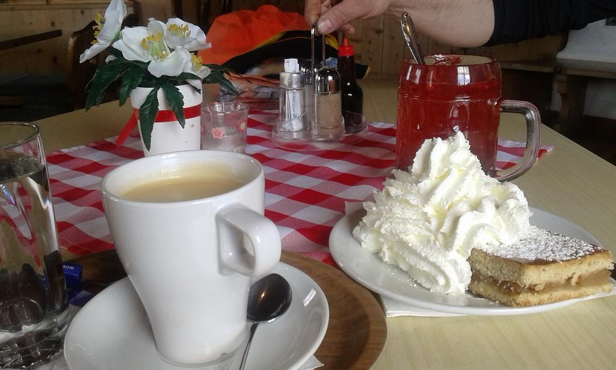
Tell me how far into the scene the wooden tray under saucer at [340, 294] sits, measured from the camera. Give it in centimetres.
Close to 48.0 cm.

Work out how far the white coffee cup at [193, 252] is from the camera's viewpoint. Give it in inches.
Close to 15.7 in.

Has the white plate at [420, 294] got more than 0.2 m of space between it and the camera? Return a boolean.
true

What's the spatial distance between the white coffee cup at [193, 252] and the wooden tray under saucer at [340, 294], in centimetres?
Just about 12.0 cm.

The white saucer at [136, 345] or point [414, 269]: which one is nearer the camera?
That's the white saucer at [136, 345].

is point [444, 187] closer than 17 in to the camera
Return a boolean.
false

